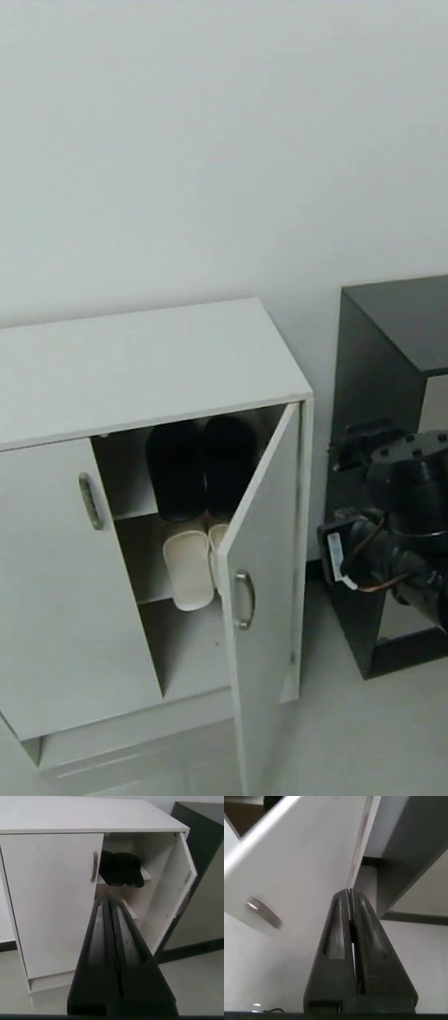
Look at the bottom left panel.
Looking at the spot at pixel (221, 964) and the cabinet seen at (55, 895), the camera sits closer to the cabinet seen at (55, 895).
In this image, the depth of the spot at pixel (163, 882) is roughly 671 mm.
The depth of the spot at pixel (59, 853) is 456 mm.
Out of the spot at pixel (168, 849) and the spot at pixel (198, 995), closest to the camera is the spot at pixel (168, 849).
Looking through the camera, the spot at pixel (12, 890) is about 470 mm away.
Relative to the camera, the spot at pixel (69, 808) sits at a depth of 525 mm.
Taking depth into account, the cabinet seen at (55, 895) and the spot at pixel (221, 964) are 1095 mm apart.
